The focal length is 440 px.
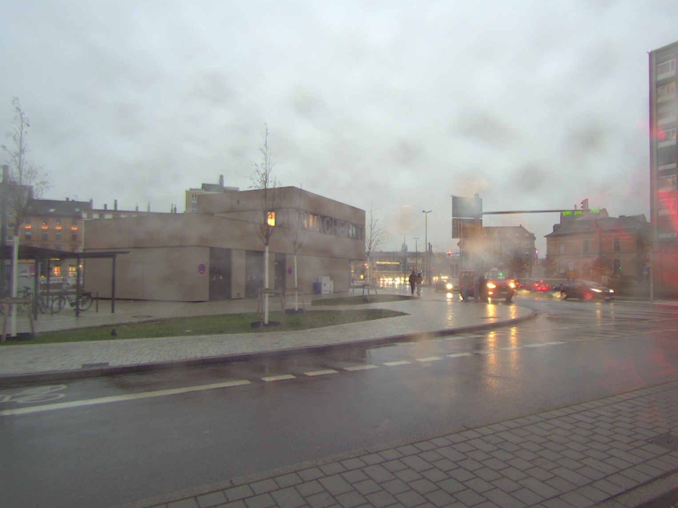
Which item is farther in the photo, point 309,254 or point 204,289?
point 309,254

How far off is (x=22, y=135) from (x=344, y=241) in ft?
94.9

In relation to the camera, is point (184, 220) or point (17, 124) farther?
point (184, 220)

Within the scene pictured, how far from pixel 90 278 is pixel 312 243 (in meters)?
14.9

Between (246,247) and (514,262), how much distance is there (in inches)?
2322

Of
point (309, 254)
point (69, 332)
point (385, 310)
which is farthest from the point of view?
point (309, 254)

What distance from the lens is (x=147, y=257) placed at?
2482 centimetres

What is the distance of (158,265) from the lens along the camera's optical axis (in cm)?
2444

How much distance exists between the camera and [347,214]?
39.6 meters

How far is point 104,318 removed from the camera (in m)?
16.0

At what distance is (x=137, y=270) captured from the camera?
82.3 feet

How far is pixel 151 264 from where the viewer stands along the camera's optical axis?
24.8 m

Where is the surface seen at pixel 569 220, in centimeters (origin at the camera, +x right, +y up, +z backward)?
(3078, 425, -5714)

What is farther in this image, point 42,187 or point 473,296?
point 473,296

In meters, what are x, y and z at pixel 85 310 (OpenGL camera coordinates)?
(-10.49, -2.23, -18.61)

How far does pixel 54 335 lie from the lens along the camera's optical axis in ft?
36.1

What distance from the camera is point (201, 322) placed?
1527 cm

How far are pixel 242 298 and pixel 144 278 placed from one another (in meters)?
5.58

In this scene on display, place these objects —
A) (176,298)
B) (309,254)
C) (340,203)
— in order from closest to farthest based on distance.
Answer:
(176,298), (309,254), (340,203)

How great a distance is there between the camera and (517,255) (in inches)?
2920

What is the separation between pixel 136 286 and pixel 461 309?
1797 centimetres

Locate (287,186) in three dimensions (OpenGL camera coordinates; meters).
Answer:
(-3.68, 4.68, -31.72)

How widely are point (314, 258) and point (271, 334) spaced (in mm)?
24257
